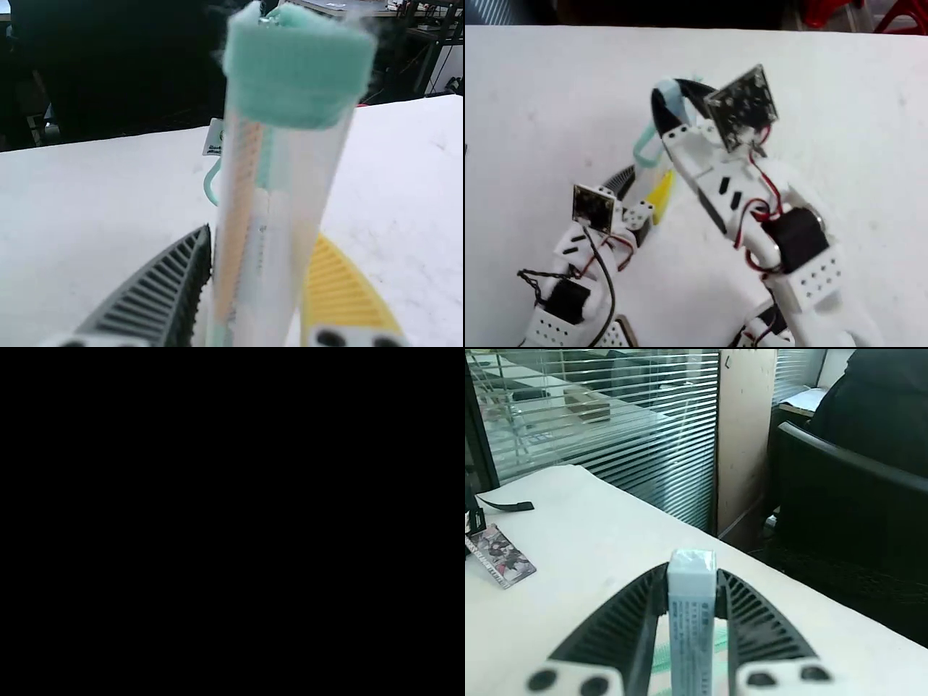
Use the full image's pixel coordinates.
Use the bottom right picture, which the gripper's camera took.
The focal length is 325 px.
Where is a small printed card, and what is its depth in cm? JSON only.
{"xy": [501, 554], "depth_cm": 47.0}
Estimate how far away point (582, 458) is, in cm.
82.4
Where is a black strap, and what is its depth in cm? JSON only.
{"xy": [521, 507], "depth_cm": 59.3}
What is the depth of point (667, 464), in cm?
108.8
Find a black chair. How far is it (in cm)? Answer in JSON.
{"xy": [841, 494], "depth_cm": 61.0}
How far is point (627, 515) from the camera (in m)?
0.614
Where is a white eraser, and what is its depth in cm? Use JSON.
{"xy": [692, 627], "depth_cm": 12.3}
